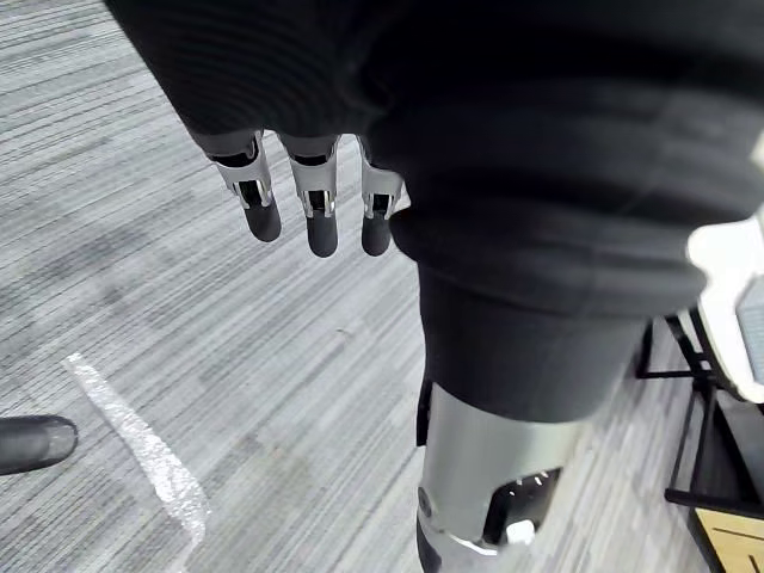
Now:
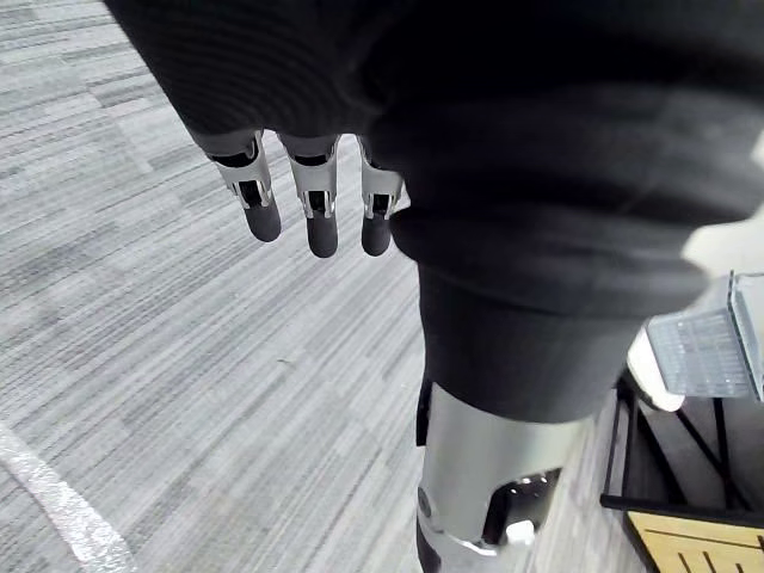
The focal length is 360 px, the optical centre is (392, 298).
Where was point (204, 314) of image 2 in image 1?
[270, 282]
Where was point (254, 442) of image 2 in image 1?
[315, 406]
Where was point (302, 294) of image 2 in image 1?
[360, 266]
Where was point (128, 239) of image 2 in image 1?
[202, 209]
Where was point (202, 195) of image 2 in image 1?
hidden
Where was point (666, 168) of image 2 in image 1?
on the gripper
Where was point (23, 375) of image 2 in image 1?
[115, 332]
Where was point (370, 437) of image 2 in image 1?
hidden
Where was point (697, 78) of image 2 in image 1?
on the gripper
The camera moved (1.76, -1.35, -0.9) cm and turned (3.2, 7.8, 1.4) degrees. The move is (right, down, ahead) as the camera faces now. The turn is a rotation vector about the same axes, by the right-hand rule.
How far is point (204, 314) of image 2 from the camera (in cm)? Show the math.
Same point in image 1: (270, 282)
Lens distortion: small
Without the rotation = (270, 282) rotated by (-3.2, -7.8, -1.4) degrees = (212, 306)
Shift in x = 212 - 204 = 8 px, too small to triangulate
Depth by eye ≈ 59.7 cm
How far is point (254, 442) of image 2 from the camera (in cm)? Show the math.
Same point in image 1: (315, 406)
Lens distortion: small
Without the rotation = (315, 406) rotated by (-3.2, -7.8, -1.4) degrees = (263, 436)
Shift in x = 263 - 254 = 9 px, too small to triangulate
Depth by eye ≈ 59.0 cm
